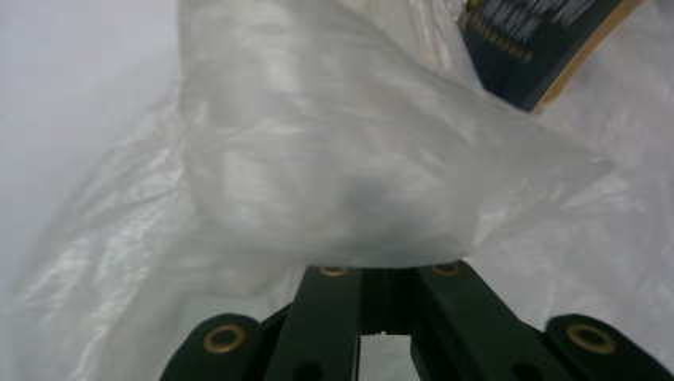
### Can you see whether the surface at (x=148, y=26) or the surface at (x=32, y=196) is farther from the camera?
the surface at (x=148, y=26)

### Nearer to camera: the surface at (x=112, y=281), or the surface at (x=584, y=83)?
the surface at (x=112, y=281)

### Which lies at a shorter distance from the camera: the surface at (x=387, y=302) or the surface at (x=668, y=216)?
the surface at (x=387, y=302)

